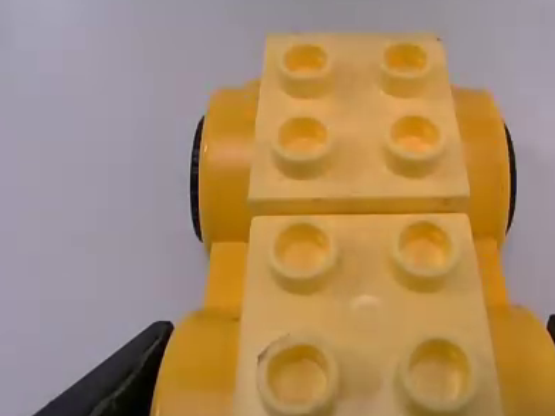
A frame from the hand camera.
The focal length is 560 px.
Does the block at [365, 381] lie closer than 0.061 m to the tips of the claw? Yes.
